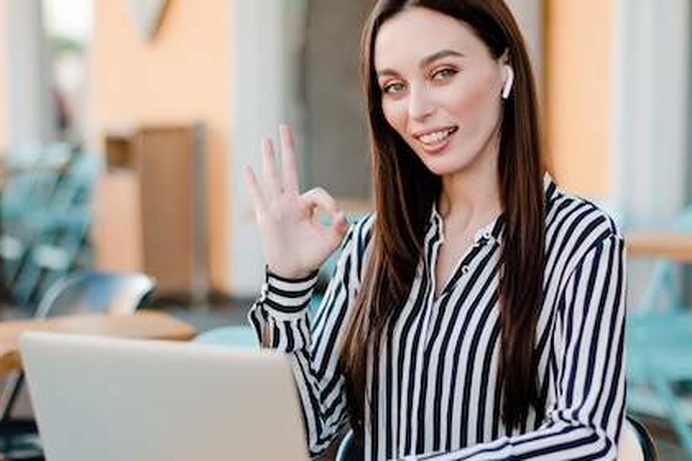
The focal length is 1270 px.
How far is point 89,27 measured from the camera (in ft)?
34.4

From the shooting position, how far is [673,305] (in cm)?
485

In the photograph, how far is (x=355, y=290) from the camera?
1.93 metres

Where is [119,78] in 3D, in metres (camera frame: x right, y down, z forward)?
(-1.66, -1.11, 9.32)

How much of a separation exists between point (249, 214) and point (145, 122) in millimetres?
4935

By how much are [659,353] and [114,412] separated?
295cm

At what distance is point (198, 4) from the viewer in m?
8.45

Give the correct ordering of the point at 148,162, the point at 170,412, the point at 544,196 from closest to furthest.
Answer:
the point at 170,412 → the point at 544,196 → the point at 148,162

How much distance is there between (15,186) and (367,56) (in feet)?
28.1

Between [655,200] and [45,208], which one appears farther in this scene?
[45,208]

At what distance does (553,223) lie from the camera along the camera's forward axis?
176 cm

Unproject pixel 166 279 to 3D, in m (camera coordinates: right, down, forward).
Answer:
(-1.17, 0.32, 8.27)

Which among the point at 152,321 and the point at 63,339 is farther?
the point at 152,321

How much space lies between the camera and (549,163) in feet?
6.11

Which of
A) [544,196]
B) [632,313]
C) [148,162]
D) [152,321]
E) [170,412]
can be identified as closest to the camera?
[170,412]

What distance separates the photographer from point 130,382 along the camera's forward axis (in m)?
1.27

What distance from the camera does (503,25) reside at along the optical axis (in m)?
1.77

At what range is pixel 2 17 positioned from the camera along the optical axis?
11.2 meters

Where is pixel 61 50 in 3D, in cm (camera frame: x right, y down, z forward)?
(-251, -159, 1122)

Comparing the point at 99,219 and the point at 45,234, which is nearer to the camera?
the point at 99,219

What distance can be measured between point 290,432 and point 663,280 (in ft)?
12.3

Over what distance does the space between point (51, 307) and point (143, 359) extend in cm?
239

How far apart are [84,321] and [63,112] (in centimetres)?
854
